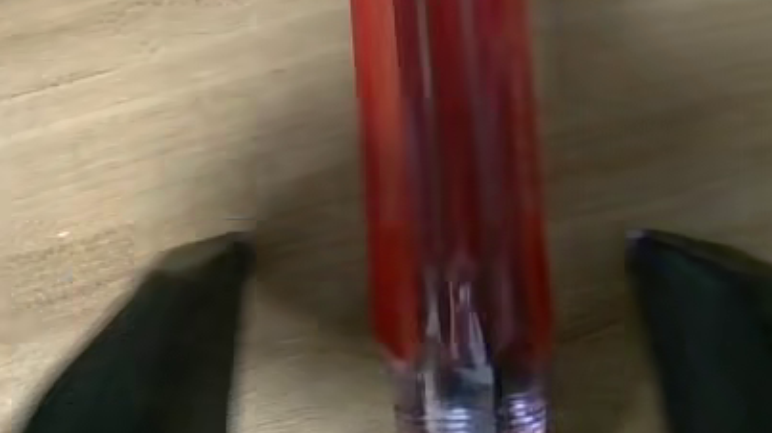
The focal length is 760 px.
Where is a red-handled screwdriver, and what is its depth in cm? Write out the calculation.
Location: (453, 169)
Edge pixels: (368, 235), (542, 222)
Apparent size = √((542 − 368)² + (235 − 222)²) = 174 px
True size ≈ 2.2 cm
Distance = focal length × true size / apparent size = 760 × 2.2 / 174 = 9.6 cm
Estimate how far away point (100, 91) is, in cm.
11.6
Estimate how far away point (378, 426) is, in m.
0.109
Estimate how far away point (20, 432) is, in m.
0.068
